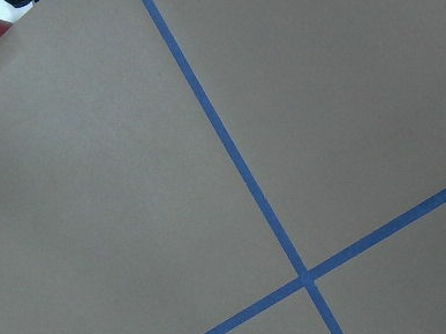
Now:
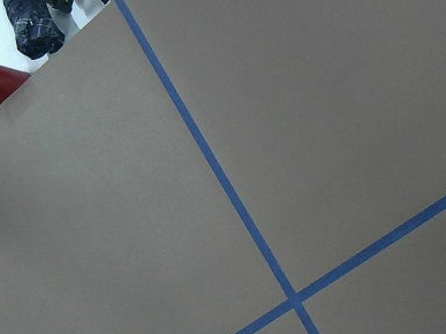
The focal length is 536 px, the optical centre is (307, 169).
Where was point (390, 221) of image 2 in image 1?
[415, 195]
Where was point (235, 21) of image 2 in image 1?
out of view
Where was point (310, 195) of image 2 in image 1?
[326, 163]
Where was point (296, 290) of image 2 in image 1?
[308, 268]
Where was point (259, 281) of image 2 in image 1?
[267, 257]
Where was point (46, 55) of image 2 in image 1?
[31, 3]
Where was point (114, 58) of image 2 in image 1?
[108, 6]
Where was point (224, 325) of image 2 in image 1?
[227, 303]
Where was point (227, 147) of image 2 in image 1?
[234, 109]
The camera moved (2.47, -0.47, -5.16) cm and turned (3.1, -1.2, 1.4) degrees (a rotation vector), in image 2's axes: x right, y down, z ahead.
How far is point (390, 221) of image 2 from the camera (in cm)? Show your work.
In image 1: (415, 195)
Lens distortion: small
Without the rotation = (415, 195) rotated by (-3.1, 1.2, -1.4) degrees = (428, 222)
Disparity in x = 428 - 390 = 38 px
Pixels from centre = 428 - 307 = 121 px
Depth = (focal length × move right - pixels from centre × move ahead) / disparity = (536 × 2.47 - 121 × (-5.16)) / 38 = (1323.92 - (-624.36)) / 38 = 1948.28 / 38 = 51.3 cm
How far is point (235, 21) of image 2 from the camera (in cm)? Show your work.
In image 1: out of view, so can't triangulate
Depth ≈ 56.9 cm
